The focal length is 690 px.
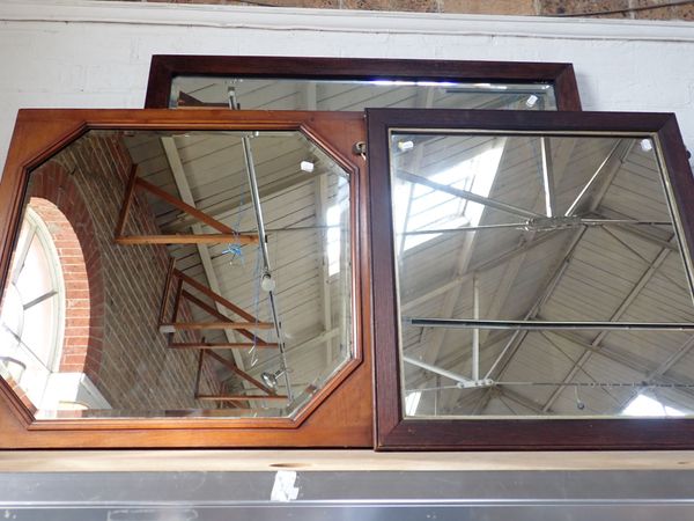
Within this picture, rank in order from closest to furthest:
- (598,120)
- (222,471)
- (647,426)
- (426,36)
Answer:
1. (222,471)
2. (647,426)
3. (598,120)
4. (426,36)

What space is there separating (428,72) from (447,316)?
710 mm

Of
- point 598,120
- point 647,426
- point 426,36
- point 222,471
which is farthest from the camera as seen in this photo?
point 426,36

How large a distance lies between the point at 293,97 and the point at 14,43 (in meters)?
0.80

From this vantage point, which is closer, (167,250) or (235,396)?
(235,396)

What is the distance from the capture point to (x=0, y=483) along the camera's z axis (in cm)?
97

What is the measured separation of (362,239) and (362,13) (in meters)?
0.82

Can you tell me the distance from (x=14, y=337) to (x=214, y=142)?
2.24 ft

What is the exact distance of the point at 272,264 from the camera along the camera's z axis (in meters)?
2.13

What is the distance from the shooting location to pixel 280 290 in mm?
2146

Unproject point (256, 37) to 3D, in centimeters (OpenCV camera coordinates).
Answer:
(-26, -64, 198)

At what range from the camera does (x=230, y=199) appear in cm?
210

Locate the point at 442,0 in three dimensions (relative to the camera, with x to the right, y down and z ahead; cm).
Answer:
(29, -79, 209)

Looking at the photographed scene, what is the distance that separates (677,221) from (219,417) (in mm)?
1133

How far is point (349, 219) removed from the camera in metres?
1.63

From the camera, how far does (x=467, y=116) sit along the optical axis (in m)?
1.69

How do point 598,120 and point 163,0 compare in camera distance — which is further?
point 163,0

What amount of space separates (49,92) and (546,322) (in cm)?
144

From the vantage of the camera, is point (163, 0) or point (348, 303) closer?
point (348, 303)

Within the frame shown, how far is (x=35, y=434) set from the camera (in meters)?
1.36

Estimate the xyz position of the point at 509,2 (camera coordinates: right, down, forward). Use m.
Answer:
(0.50, -0.78, 2.10)

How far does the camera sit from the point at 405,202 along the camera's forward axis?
166 centimetres

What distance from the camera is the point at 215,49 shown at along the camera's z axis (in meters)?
1.95
